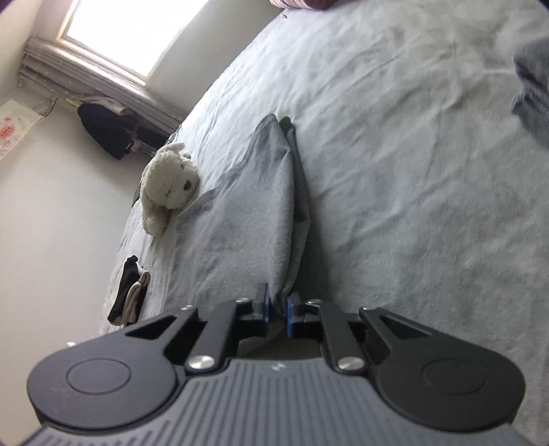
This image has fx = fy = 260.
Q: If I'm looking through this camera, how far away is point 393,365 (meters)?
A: Around 0.049m.
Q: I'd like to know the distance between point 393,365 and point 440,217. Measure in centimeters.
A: Around 12.0cm.
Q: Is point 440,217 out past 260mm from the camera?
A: No.
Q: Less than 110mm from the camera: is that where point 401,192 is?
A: No.
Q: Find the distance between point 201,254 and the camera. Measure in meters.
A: Around 0.310m.
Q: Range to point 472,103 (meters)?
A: Around 0.136m.
